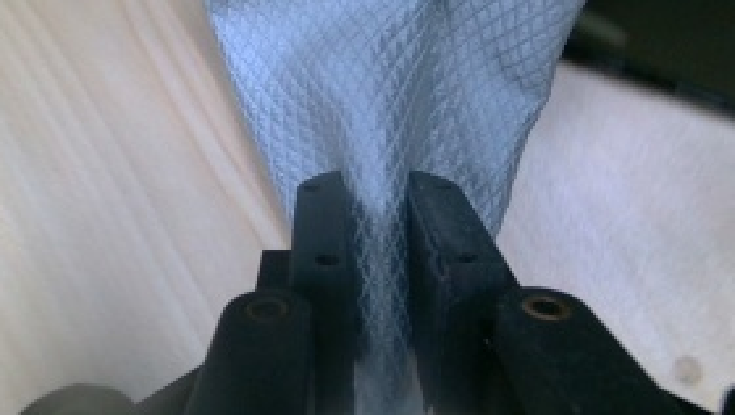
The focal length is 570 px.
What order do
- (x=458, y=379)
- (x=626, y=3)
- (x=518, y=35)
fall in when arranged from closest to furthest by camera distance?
(x=458, y=379)
(x=518, y=35)
(x=626, y=3)

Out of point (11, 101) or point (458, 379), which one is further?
point (11, 101)

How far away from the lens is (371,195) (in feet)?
0.290

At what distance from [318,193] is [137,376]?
3.24 inches

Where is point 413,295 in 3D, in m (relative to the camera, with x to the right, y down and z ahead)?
(0.007, 0.013, 0.088)

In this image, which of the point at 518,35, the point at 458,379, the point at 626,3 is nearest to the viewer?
the point at 458,379

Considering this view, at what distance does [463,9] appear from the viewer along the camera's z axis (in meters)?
0.097

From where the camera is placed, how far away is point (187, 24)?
13.9 cm

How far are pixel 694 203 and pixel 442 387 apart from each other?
91mm

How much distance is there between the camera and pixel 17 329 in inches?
5.48

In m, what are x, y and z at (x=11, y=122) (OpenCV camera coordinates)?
(-0.092, -0.022, 0.139)

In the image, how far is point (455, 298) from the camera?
2.86 inches

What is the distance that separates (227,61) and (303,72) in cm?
1.7

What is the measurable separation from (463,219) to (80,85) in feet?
0.355

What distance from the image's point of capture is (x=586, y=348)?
0.200ft

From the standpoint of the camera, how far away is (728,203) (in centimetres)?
13.6

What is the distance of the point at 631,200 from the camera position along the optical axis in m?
0.136

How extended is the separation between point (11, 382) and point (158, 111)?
0.257 ft

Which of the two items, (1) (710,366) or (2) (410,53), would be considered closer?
(2) (410,53)

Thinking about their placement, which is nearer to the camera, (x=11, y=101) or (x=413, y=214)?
(x=413, y=214)

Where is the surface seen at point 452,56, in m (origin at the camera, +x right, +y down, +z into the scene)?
(0.015, -0.026, 0.099)

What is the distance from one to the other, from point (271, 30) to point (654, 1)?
90 millimetres

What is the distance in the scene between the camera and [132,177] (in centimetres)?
13.9
